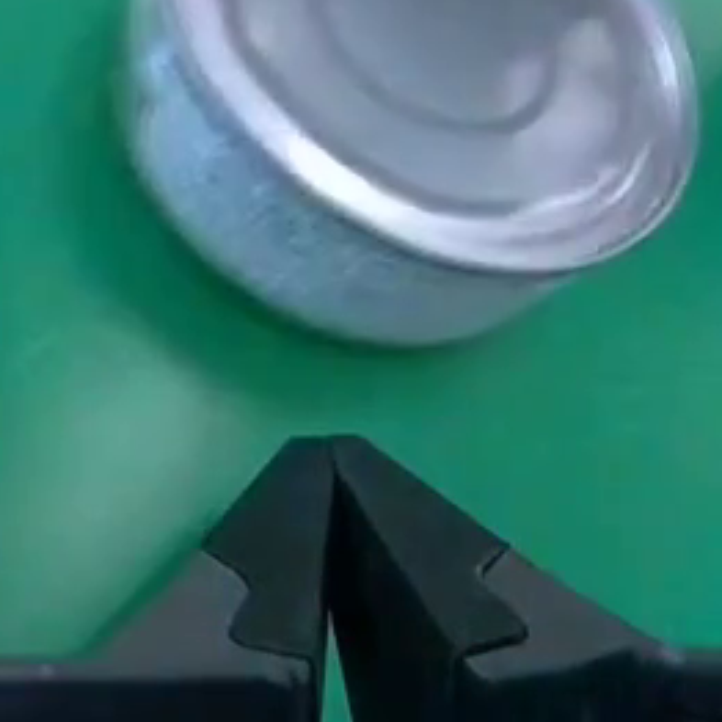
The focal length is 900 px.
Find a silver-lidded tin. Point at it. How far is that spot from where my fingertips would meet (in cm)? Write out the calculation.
Where the fingertips would meet: pixel (335, 483), depth ~ 11.0 cm
Silver-lidded tin: pixel (414, 111), depth ~ 11.2 cm
Forward = object depth - fingertip depth = 11.2 - 11.0 = 0.2 cm
Right of the fingertips ~ 1.0 cm
Down from the fingertips ~ -4.6 cm
Distance = sqrt(forward**2 + right**2 + down**2) = sqrt(0.2**2 + 1.0**2 + (-4.6)**2) = 4.7 cm
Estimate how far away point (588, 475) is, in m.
0.147
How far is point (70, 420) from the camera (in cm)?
12.2
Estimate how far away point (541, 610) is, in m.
0.063
